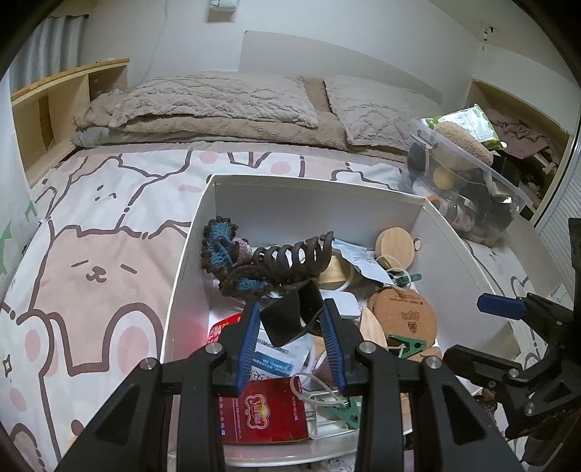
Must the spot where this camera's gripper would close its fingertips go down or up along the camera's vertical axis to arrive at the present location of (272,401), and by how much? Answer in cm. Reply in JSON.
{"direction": "down", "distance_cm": 8.6}

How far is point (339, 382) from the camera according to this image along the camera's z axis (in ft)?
0.23

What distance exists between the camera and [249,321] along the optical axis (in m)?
0.10

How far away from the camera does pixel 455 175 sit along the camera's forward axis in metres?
0.38

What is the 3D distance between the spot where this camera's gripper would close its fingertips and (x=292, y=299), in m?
0.01

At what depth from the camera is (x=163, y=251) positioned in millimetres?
288

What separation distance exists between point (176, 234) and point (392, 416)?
13.47 inches

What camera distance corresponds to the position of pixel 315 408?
0.533ft

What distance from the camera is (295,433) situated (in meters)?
0.13

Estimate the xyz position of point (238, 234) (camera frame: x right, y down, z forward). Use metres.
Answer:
(-0.069, -0.020, 0.303)

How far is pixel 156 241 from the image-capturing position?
0.30m

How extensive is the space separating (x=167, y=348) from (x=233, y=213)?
0.660 ft

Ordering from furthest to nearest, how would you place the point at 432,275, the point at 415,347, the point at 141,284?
the point at 432,275
the point at 141,284
the point at 415,347

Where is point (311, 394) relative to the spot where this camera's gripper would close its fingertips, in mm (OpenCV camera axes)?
(21, 94, 36)

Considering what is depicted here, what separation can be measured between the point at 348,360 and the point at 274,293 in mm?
174

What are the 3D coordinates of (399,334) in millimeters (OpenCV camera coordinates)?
(127, 97, 218)

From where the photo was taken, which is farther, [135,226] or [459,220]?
[459,220]

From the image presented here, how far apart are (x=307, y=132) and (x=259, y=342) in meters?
0.63

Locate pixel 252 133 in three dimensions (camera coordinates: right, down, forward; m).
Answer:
(-0.106, -0.345, 0.599)

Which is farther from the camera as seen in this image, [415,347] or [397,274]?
[397,274]

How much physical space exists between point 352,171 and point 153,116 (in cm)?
60.2

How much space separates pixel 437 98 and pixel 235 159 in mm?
1339

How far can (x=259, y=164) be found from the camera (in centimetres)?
49.5

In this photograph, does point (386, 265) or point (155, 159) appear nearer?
point (386, 265)

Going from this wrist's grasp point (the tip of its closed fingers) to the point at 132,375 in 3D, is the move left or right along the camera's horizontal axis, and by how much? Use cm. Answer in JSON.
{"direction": "left", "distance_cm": 5.6}

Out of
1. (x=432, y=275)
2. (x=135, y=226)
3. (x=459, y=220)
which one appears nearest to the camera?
(x=432, y=275)

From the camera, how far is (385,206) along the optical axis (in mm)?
295
